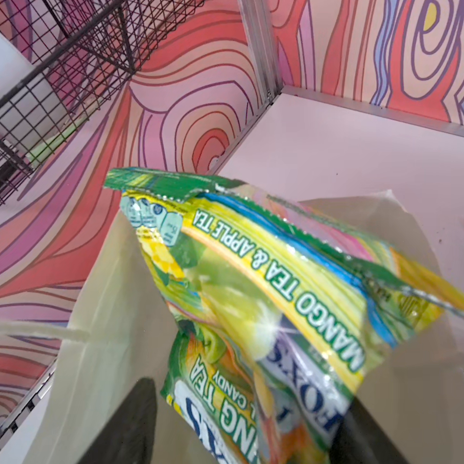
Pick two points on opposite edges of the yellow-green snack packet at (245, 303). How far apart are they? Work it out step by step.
Actual span ≈ 8.0 cm
Edge pixels: (121, 201), (354, 394)
Apparent span = √((354 - 121)² + (394 - 201)²) = 303 px
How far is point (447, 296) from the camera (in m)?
0.078
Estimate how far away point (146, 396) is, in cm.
8.5
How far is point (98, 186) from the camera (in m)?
0.469
